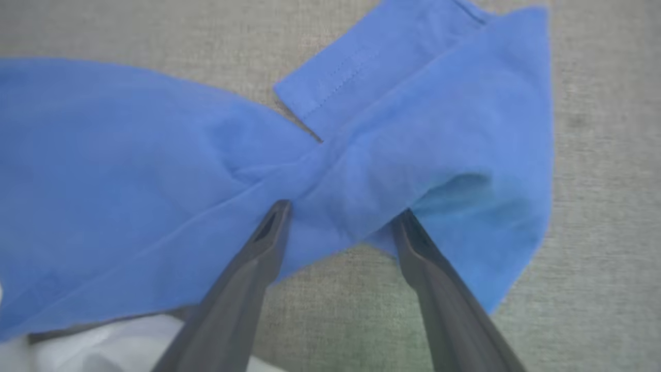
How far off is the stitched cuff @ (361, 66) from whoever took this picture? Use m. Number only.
0.117
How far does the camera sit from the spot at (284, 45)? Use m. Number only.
0.123
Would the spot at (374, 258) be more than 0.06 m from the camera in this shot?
yes
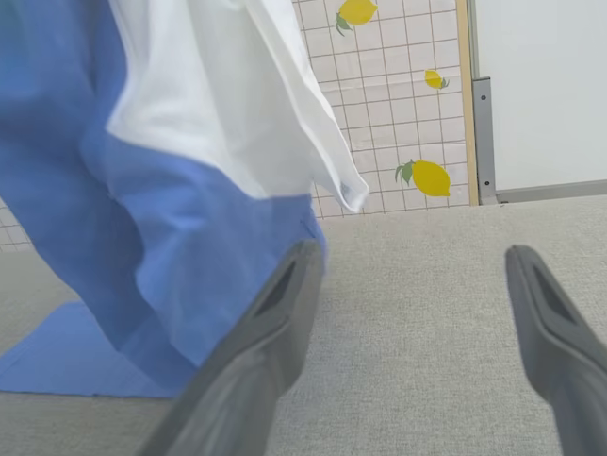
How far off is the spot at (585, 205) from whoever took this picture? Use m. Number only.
0.432
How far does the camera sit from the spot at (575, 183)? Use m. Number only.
1.061
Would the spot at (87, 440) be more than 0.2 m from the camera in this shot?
yes
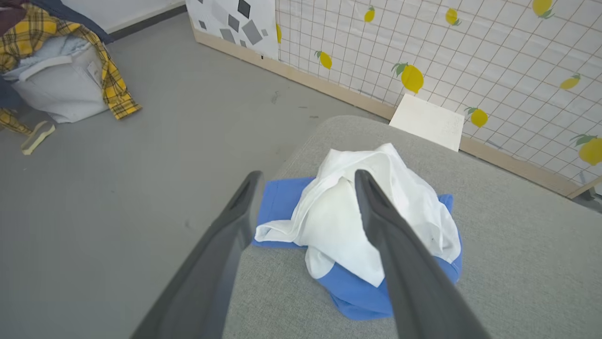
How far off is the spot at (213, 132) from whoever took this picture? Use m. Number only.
0.866
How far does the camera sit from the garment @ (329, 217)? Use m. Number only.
0.215
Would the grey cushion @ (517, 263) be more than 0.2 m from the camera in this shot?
yes
